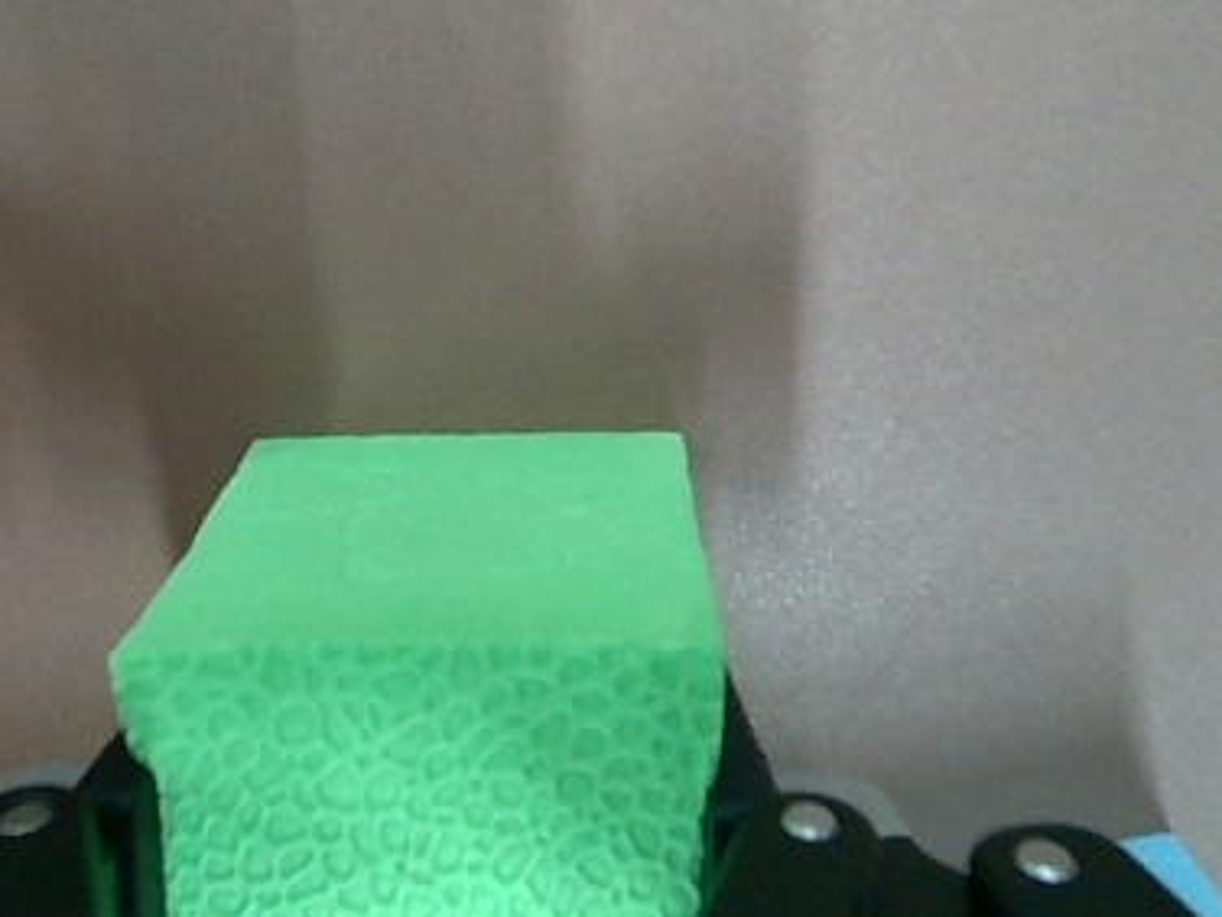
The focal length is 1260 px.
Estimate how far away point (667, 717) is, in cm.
11.7
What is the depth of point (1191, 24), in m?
0.163
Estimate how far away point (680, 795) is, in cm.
11.8
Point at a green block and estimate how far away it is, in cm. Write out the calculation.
Position in the image: (424, 674)
Edges: (132, 742), (717, 735)
Size in pixels = sqrt((717 - 132)^2 + (742 - 735)^2) = 585 px
Actual size: about 5.6 cm
Distance = focal length * actual size / size in pixels = 1260 * 5.6 / 585 = 12.1 cm
